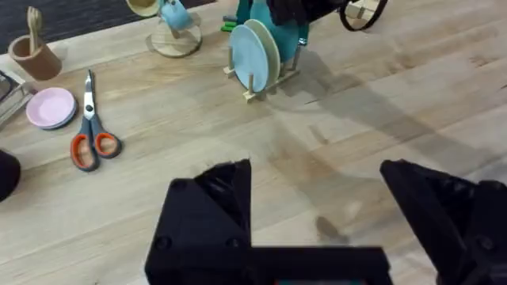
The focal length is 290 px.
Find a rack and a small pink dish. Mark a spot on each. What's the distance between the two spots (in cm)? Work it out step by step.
Rack: at (250, 93), depth ≈ 52.2 cm
Small pink dish: at (51, 107), depth ≈ 51.2 cm
Difference across the image ≈ 35.5 cm
Depth difference = 52.2 - 51.2 = 1.0 cm
Straight-line distance = sqrt(difference across the image^2 + depth difference^2) = sqrt(35.5^2 + 1.0^2) = 35.5 cm
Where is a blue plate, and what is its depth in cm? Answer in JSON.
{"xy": [253, 55], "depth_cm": 46.8}
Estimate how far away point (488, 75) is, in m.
0.58
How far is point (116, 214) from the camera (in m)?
0.45
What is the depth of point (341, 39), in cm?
61.0
